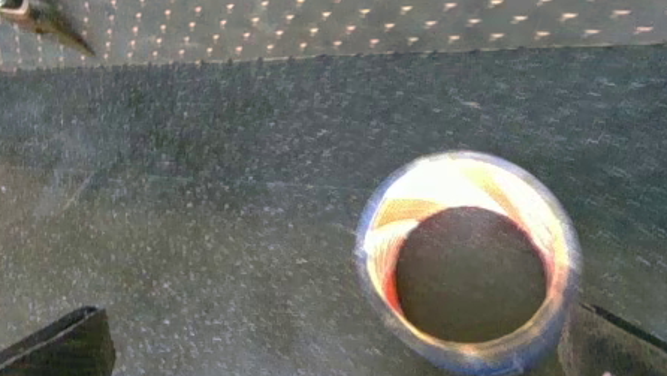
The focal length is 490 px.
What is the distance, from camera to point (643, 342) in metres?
0.080

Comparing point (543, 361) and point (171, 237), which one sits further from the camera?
point (171, 237)

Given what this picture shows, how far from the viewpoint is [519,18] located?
275 mm

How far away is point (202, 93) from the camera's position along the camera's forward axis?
14.45 inches

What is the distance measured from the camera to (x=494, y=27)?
287mm

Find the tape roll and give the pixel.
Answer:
(468,348)

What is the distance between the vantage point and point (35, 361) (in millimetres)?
76

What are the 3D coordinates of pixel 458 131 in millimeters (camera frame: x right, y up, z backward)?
(73, 33, -285)

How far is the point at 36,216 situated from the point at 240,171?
0.169 m

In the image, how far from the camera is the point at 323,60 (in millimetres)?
343

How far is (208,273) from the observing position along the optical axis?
0.297 m

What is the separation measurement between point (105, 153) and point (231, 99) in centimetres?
10.7

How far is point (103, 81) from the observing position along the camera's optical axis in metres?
0.412

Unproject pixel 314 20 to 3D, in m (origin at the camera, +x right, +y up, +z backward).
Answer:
(-0.012, 0.109, -0.314)

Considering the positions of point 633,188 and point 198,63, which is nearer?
point 633,188

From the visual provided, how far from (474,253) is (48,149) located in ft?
1.122

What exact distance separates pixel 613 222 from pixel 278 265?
17.6cm

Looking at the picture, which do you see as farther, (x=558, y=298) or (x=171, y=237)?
(x=171, y=237)
